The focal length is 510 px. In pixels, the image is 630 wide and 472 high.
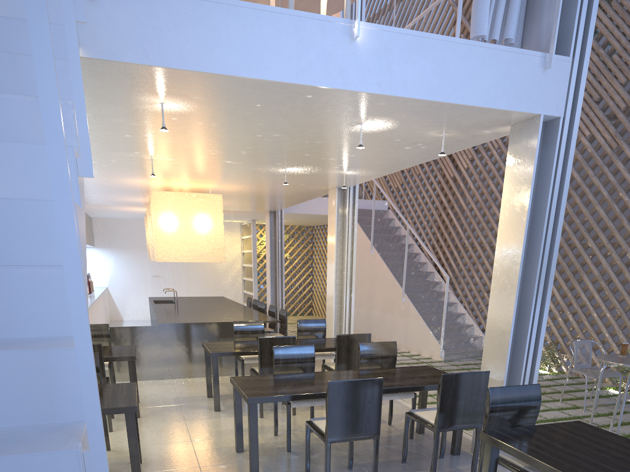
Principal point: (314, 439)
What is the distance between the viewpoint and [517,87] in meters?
1.59

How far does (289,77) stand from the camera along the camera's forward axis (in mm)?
1378

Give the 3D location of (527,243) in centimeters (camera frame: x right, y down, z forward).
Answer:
(78, -72, 186)

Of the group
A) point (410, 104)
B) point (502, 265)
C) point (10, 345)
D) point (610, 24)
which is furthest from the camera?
point (610, 24)

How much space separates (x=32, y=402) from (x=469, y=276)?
4.50 metres

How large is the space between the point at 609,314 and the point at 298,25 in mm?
2881

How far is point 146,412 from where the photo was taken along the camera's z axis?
8.80 ft

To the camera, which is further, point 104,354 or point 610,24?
point 610,24

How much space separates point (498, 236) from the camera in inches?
74.4

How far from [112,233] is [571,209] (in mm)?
5177

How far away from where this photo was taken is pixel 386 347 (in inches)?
93.6

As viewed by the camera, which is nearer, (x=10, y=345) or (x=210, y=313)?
(x=10, y=345)

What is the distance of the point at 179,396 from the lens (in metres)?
2.99

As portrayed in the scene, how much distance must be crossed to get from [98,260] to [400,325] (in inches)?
160

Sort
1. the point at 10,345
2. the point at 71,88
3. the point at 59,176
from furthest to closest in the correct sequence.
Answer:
the point at 71,88
the point at 10,345
the point at 59,176

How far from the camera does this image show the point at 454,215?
461 centimetres

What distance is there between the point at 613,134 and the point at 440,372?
236cm

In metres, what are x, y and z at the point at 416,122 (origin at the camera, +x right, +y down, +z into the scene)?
(0.35, -1.10, 1.76)

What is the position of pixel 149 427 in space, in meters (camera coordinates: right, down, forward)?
(-0.80, -0.06, 2.44)

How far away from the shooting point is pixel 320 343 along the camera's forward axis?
2923 millimetres

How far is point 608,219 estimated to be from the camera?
10.9 feet

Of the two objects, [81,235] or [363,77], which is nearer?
[81,235]

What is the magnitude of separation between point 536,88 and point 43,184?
61.2 inches
